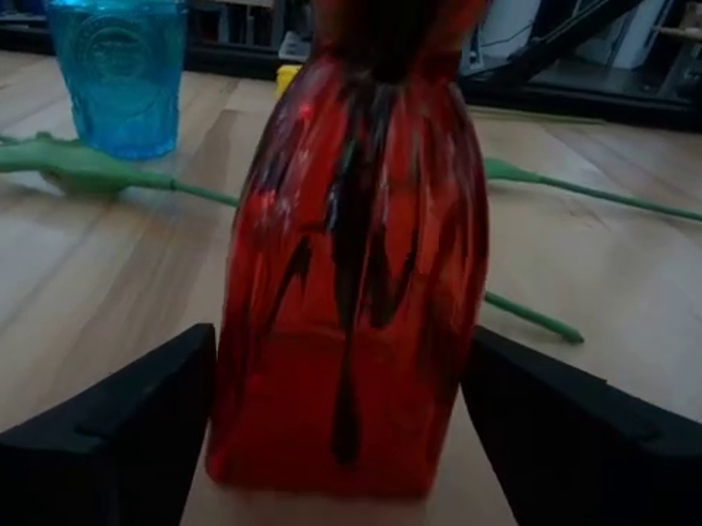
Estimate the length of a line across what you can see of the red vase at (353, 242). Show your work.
True span ≈ 4.8 cm
Opposite edges: (233, 229), (486, 257)
Span in the image = √((486 − 233)² + (257 − 229)²) = 255 px
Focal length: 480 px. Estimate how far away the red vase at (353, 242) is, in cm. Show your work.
Depth = focal length × true span ÷ span in the image = 480 × 4.8 ÷ 255 = 9.0 cm
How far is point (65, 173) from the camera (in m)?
0.215
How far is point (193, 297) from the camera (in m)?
0.165
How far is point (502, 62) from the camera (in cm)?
46.2
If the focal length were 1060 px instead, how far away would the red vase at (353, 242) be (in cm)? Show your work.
Depth = focal length × true span ÷ span in the image = 1060 × 4.8 ÷ 255 = 20.0 cm
